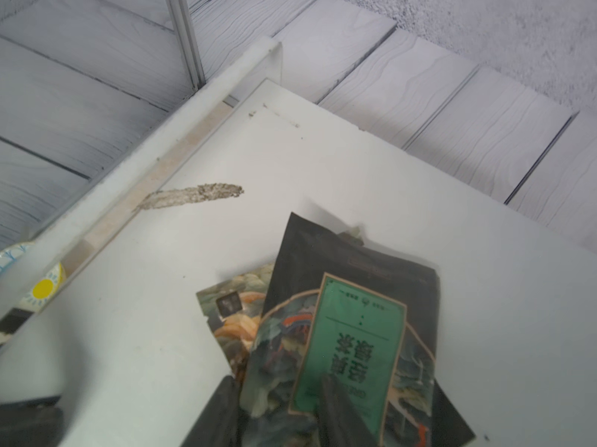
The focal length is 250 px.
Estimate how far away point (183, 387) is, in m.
0.10
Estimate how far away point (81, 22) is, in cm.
40.5
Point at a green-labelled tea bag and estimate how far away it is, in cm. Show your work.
Position in the image: (350, 340)
Opposite edges: (306, 347), (397, 371)
Size in the image = √((397 - 306)² + (371 - 347)²) = 94 px
True size ≈ 3.4 cm
Distance from the camera = focal length · true size / size in the image = 250 · 3.4 / 94 = 9.0 cm
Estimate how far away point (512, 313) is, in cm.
11.4
